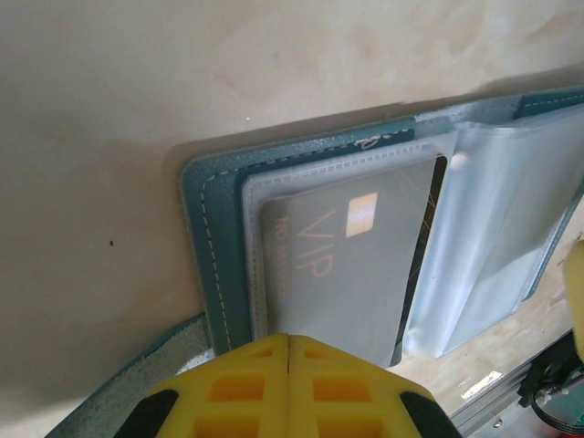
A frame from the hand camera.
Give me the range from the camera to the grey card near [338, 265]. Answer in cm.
9.5cm
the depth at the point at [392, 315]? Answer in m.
0.122m
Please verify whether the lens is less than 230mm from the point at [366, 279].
Yes
